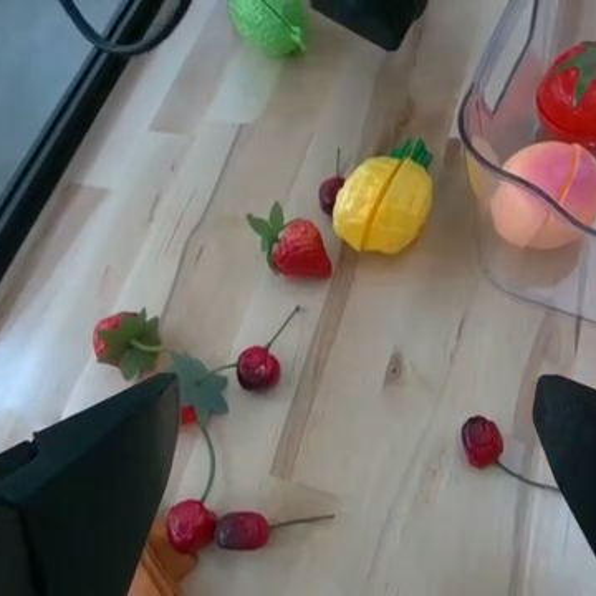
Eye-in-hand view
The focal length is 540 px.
To nest the yellow fruit near (381,209) onto the red fruit near (480,436), which horizontal direction must the yellow fruit near (381,209) move as the camera sees it: left or right? -> right
If the yellow fruit near (381,209) were in the middle of the frame, which direction, right or left, would the camera turn to put the red fruit near (480,436) there instead? -> right
If this photo were turned upside down, which would then appear lower in it: the strawberry near (293,245) or the red fruit near (480,436)? -> the strawberry
